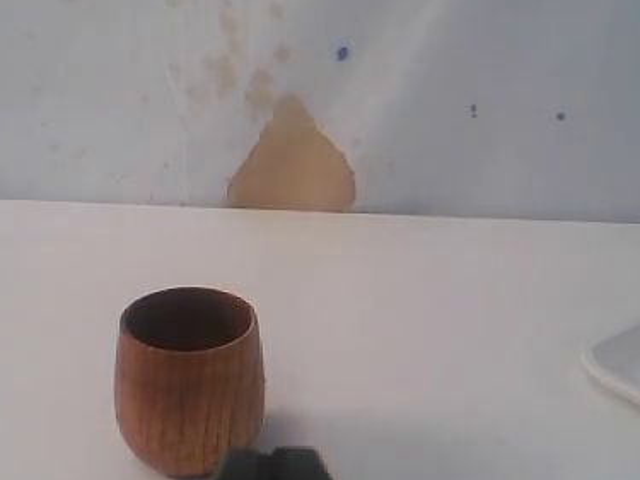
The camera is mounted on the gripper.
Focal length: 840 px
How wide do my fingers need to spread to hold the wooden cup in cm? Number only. 7.0
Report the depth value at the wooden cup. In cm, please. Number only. 38.3
